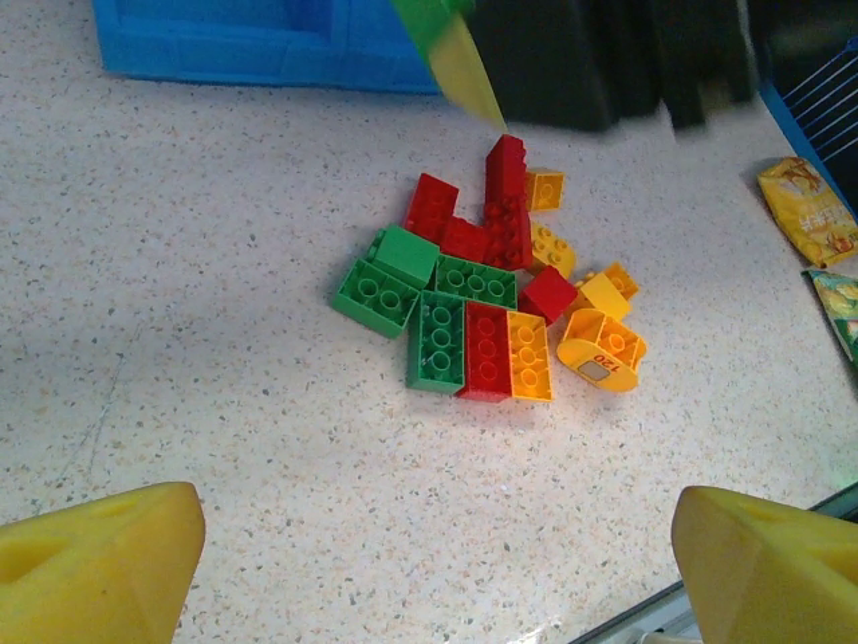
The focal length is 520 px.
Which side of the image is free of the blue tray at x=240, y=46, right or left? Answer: right
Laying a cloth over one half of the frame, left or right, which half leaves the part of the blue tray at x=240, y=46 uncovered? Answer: right
